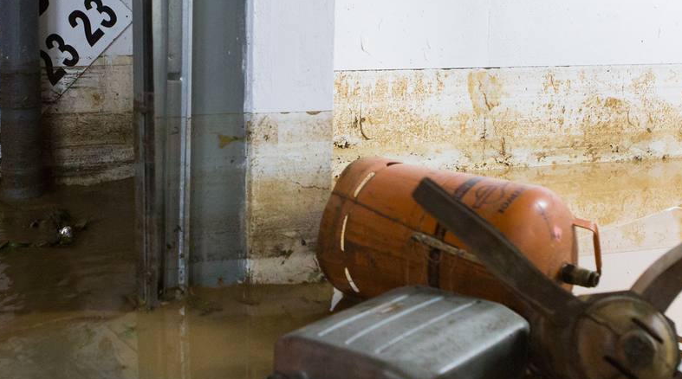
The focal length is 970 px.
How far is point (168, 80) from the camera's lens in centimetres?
376

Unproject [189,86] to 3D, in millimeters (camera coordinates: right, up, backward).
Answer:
(-608, 411, -3847)

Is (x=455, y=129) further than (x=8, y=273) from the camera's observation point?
Yes

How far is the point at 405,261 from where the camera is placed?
139 inches

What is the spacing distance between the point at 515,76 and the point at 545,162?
66 centimetres

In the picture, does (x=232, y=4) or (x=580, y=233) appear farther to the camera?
(x=580, y=233)

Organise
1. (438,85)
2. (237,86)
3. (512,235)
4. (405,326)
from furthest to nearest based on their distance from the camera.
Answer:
(438,85), (237,86), (512,235), (405,326)

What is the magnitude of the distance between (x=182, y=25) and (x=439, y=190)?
165cm

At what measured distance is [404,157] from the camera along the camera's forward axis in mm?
6149

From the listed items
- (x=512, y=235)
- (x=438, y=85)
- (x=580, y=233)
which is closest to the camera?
(x=512, y=235)

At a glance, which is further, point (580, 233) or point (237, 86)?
point (580, 233)

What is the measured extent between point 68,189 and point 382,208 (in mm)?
2951

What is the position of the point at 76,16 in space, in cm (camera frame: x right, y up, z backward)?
(-163, 108, -588)

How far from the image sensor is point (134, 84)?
148 inches

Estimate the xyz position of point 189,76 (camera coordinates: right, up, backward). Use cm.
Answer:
(-61, 45, -384)

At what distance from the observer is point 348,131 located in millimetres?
5865

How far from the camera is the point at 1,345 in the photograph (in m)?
3.36

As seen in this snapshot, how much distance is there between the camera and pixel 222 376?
10.5ft

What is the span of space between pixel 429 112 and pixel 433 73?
25 cm

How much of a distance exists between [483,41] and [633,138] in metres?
1.50

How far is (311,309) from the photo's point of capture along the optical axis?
154 inches

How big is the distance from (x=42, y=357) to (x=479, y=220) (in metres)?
1.63

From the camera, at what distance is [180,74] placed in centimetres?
380
